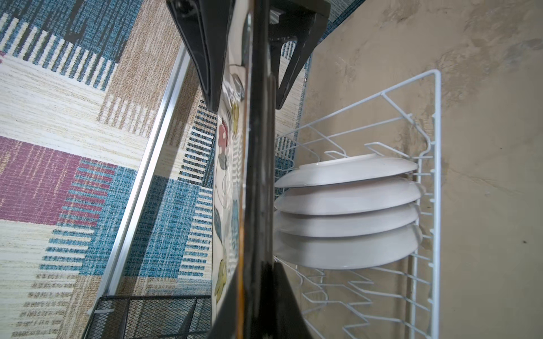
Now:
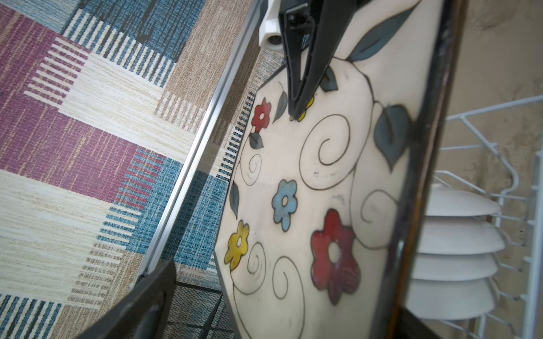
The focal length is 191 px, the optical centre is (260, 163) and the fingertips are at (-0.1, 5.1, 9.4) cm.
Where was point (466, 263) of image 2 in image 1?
[395, 215]
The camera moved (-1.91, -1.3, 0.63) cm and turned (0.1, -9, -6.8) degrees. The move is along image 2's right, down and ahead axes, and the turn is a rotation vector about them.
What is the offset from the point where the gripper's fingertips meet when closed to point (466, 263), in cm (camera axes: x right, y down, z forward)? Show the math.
In image 1: (395, 215)
Lens distortion: small
Without the rotation = (395, 215) rotated by (-0.1, 9, 6.8) degrees = (437, 242)
Shift in x = 437 - 466 = -29 px
Pixels from centre = 437 - 260 = 177 px
Depth = (focal length · move right - pixels from centre · move ahead) / shift = (191 · (-1.91) - 177 · 0.63) / (-29) = (-364.81 - 111.51) / (-29) = -476.32 / (-29) = 16.4 cm
Right of the camera ≈ 17.8 cm
Down from the camera ≈ 8.1 cm
From the fingertips = (right, down, depth) - fingertips = (17.8, 8.1, 16.4) - (-0.1, 5.1, 9.4) = (17.9, 3.0, 7.0) cm
Between the fingers? no
